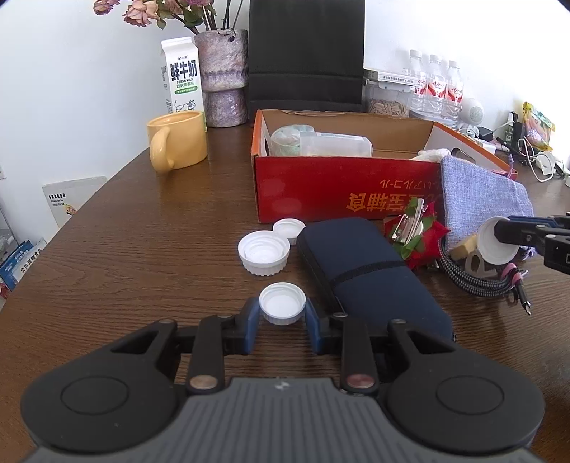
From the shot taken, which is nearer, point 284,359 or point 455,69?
point 284,359

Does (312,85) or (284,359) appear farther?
(312,85)

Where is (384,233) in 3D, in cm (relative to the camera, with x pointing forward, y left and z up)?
(25.6, -9.9, -0.1)

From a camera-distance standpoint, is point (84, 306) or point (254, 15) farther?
point (254, 15)

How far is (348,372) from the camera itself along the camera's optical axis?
0.207ft

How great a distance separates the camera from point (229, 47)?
1.567 feet

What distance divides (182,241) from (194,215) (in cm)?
4.6

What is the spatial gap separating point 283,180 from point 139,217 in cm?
18.2

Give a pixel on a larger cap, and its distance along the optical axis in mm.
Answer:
(264, 251), 212 mm

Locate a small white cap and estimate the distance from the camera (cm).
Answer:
[283,302], 16.2 cm

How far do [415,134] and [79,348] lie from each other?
0.565m

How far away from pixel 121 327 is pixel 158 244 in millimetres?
98

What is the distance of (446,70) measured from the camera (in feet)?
1.781

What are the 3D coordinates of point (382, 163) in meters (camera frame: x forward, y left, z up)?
(0.229, -0.089, 0.063)

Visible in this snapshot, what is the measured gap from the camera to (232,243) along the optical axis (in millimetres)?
245

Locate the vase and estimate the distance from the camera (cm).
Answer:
[223,88], 52.9 cm

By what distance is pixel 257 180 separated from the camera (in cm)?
23.6

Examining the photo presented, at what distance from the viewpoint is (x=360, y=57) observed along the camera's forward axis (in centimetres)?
48.2

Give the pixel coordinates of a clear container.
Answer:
[330, 143]

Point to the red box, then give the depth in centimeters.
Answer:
(338, 199), 25.2 centimeters

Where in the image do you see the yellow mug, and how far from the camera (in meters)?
(178, 142), 0.368 meters

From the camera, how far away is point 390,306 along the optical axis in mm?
149

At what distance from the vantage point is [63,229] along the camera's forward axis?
0.268m
